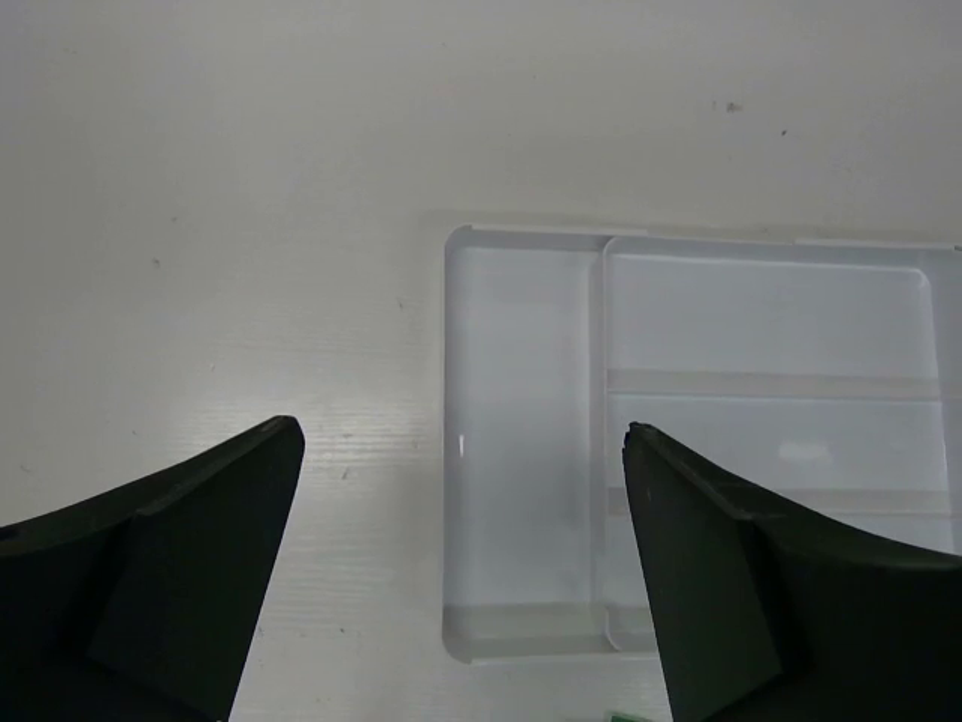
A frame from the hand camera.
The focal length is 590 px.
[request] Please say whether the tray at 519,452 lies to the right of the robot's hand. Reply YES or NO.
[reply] YES.
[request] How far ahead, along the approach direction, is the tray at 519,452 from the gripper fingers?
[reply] 12.8 centimeters.
